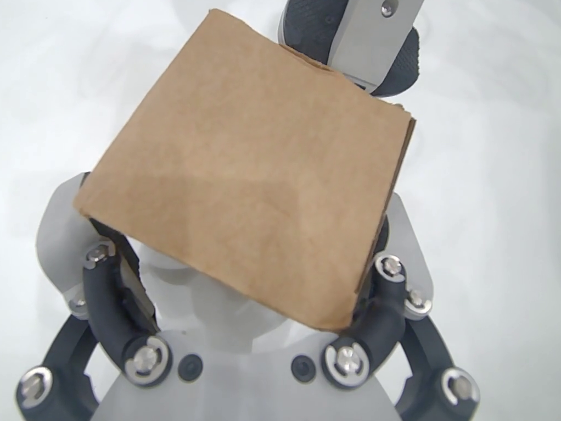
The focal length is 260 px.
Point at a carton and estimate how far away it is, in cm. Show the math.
Position in the image: (249, 162)
Edge pixels: (138, 105), (378, 225)
Size in the image = sqrt((378 - 138)**2 + (225 - 105)**2) = 268 px
True size ~ 8.1 cm
Distance = focal length * true size / size in the image = 260 * 8.1 / 268 = 7.9 cm
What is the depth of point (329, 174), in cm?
8.0
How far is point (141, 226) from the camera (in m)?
0.066
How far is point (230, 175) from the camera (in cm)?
7.4
